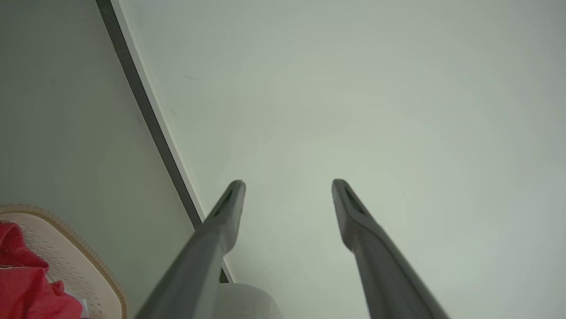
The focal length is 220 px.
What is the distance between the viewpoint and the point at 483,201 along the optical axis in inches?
27.35

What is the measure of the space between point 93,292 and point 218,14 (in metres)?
0.644

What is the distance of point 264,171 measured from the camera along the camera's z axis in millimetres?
710

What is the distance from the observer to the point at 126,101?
598mm

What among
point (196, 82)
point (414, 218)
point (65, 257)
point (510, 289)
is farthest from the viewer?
point (510, 289)

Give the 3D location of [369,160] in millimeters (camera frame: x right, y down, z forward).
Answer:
(268, -29, 665)

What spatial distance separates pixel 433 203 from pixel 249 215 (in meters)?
0.639

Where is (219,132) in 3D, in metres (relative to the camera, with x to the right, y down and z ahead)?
(-0.196, -0.113, 0.661)

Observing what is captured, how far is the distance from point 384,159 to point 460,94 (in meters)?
0.260

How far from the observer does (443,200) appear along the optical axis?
2.319 feet

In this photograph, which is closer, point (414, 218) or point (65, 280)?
point (65, 280)

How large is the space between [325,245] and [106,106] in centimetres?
81.9

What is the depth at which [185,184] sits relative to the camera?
0.741m

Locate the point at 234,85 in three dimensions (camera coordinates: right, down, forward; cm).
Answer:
(-13.7, -23.3, 59.7)

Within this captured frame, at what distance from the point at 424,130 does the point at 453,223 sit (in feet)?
1.261

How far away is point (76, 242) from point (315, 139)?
1.859 ft

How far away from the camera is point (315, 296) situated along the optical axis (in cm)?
97.3

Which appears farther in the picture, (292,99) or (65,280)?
(292,99)

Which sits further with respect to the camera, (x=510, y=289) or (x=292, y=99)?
(x=510, y=289)

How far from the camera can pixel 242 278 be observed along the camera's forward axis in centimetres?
95.7

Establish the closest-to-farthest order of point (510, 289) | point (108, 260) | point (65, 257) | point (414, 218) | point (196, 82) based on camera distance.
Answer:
point (65, 257), point (108, 260), point (196, 82), point (414, 218), point (510, 289)

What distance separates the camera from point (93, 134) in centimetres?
49.4

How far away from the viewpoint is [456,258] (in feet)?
2.651
